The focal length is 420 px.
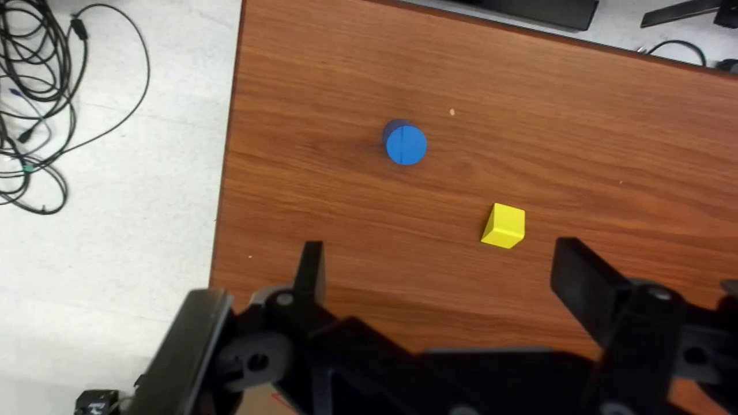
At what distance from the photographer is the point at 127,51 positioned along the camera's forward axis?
115.2cm

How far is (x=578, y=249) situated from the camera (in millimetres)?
146

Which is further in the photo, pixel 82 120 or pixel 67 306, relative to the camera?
pixel 67 306

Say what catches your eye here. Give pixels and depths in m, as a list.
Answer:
- blue cylindrical block (406, 143): 0.316 m
- yellow wedge (505, 225): 0.387 m

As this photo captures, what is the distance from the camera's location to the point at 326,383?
0.096 meters

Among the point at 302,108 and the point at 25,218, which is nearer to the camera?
the point at 302,108

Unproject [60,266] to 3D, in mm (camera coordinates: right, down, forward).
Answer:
(-985, 185, 1354)

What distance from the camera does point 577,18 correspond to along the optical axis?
1.016 meters

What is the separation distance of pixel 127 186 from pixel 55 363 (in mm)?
729

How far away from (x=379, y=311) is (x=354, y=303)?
0.028m

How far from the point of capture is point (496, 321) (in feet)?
1.446

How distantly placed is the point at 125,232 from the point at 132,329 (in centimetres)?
34.8

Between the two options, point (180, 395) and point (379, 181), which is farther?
point (379, 181)

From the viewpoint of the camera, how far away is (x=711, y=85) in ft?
1.203

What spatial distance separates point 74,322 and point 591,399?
1.722 meters

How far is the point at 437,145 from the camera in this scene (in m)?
0.385

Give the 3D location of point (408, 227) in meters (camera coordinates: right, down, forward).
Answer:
(0.039, 0.019, 0.410)

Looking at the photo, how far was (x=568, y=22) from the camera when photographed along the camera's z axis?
101.9cm
